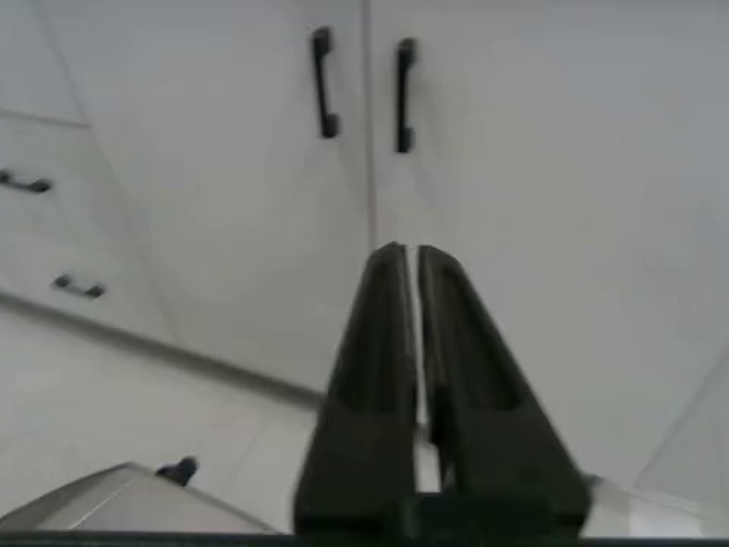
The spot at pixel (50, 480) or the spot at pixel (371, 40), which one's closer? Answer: spot at pixel (371, 40)
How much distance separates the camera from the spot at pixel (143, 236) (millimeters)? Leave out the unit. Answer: 755
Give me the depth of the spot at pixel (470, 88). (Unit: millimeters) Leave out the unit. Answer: 438
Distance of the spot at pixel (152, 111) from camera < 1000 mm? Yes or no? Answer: Yes
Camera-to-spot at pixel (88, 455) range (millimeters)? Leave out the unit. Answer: 897
